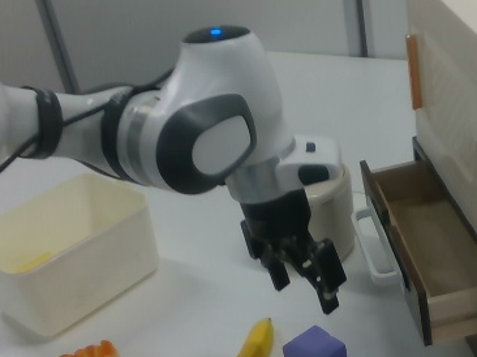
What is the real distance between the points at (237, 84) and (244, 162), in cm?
8.6
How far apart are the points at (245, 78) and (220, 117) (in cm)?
5.6
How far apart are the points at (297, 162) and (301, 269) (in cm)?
13.7
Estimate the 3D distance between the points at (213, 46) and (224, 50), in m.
0.012
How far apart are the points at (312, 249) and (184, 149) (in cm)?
20.7
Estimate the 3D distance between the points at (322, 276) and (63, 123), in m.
0.316
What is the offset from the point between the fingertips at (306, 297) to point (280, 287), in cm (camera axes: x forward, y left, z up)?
2.6, 3.4, 1.1
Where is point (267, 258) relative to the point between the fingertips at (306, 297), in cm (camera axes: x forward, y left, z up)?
-2.5, 4.6, 4.9
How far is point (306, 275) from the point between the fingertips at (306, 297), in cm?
7.7
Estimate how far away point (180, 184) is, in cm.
74.1
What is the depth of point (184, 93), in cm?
73.7
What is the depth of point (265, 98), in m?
0.790
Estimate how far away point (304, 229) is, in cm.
88.4
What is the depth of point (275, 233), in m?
0.872
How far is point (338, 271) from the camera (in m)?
0.893
